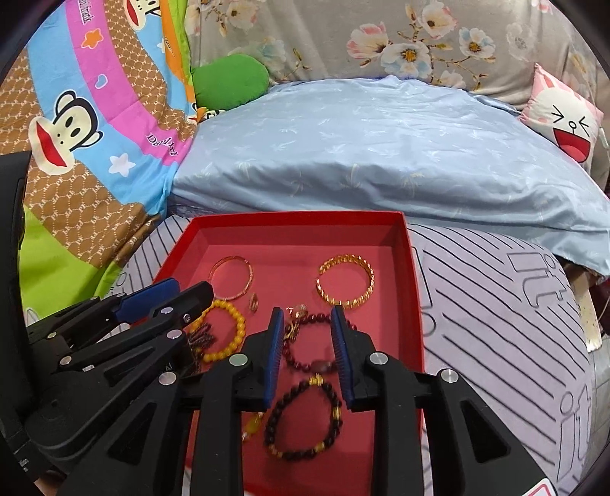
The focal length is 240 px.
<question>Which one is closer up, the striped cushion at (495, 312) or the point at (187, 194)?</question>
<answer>striped cushion at (495, 312)</answer>
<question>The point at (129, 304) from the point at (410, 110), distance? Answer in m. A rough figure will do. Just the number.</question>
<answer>0.68</answer>
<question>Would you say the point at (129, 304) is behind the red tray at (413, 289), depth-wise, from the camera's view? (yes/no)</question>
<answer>no</answer>
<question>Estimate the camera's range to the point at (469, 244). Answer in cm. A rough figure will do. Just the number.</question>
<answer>23</answer>
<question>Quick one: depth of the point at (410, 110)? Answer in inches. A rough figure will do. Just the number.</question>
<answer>19</answer>
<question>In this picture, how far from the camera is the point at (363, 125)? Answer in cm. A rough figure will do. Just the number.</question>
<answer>42</answer>
